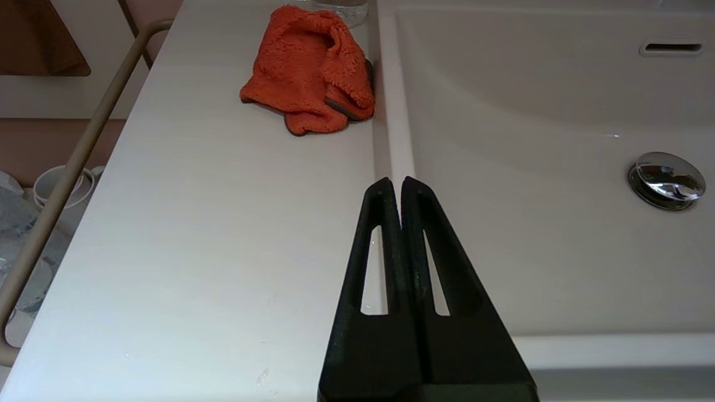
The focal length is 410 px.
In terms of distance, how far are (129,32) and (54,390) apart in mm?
490

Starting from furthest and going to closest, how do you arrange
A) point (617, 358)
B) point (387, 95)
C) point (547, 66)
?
1. point (547, 66)
2. point (387, 95)
3. point (617, 358)

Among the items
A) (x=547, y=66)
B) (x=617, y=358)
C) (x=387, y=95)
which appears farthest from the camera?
(x=547, y=66)

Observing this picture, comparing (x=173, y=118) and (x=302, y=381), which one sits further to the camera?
(x=173, y=118)

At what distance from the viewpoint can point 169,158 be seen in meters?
0.341

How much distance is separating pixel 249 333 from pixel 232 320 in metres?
0.015

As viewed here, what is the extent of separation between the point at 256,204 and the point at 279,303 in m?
0.085

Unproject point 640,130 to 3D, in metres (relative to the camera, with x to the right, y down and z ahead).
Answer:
(0.318, -0.079, 0.453)

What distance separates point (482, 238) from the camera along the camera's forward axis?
1.156 ft

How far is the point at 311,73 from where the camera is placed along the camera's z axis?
1.178 feet

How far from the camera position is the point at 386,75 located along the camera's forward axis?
334 millimetres

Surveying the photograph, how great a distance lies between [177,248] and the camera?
0.948ft

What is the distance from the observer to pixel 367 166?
342 millimetres

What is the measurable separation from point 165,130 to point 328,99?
146 mm

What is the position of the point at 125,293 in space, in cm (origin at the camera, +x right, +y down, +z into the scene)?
(-15.2, 6.0, 26.7)

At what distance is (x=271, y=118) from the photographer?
376 millimetres

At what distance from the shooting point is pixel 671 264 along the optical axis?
35.4 centimetres

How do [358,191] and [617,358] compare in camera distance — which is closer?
[617,358]

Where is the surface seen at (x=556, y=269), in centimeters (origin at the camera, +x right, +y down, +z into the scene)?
(16.9, 5.8, 34.3)

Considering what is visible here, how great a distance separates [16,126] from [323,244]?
0.708 meters

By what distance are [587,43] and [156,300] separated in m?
0.460

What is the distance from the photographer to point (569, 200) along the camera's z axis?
1.304 feet

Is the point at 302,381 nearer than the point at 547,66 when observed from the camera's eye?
Yes
